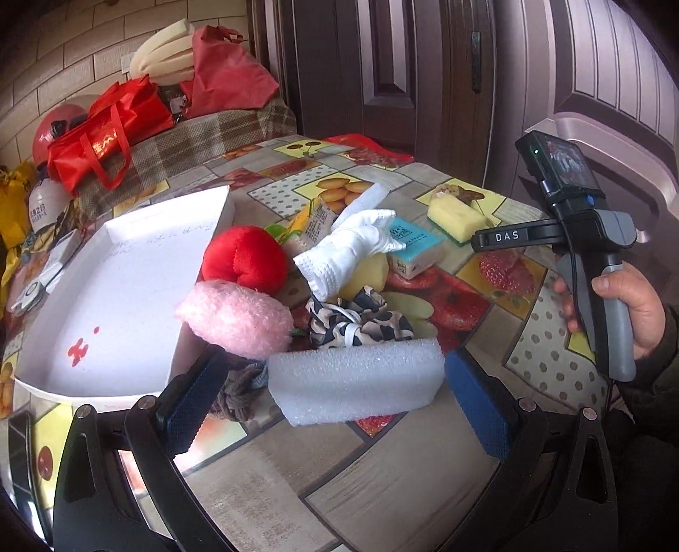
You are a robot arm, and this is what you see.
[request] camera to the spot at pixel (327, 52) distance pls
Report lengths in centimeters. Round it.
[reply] 66 centimeters
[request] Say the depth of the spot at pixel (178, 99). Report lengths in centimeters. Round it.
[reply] 61 centimeters
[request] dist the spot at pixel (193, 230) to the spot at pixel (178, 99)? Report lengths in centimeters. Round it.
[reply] 70 centimeters
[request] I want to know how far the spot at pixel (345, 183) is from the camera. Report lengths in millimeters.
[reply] 396 millimeters
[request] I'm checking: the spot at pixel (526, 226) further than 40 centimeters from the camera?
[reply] no
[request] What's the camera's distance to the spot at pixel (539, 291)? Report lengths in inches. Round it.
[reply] 8 inches
